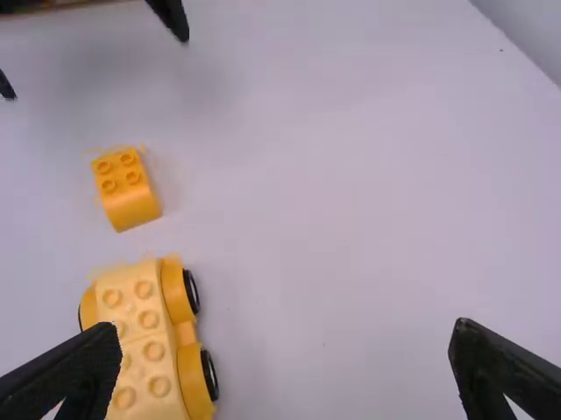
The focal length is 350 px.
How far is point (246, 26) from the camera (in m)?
0.349
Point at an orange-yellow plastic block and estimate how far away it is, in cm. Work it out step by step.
Location: (129, 200)
Endpoints: (110, 154), (139, 224)
Apparent span = √((139 - 110)² + (224 - 154)²) = 76 px
Physical span ≈ 5.3 cm
Distance = focal length · physical span / apparent span = 350 · 5.3 / 76 = 24.4 cm
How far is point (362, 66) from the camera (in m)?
0.329
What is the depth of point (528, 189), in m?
0.271
